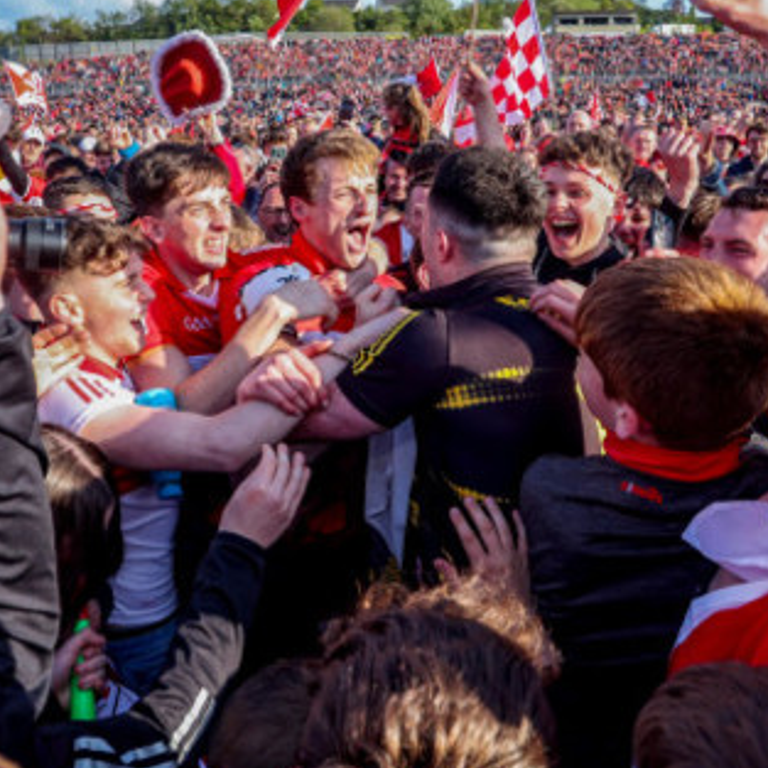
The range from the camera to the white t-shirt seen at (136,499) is 1.41 meters.
